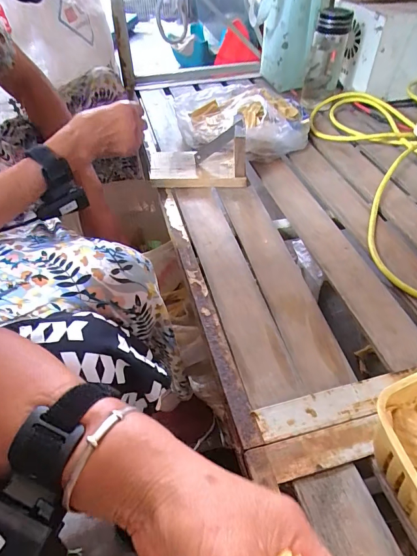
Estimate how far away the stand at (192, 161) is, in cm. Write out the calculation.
Opposite edges: (150, 154), (245, 154)
True size: about 15.7 cm
Size in the image = 245 - 150 = 95 px
Focal length: about 370 px
Distance = focal length * true size / size in the image = 370 * 15.7 / 95 = 61.1 cm
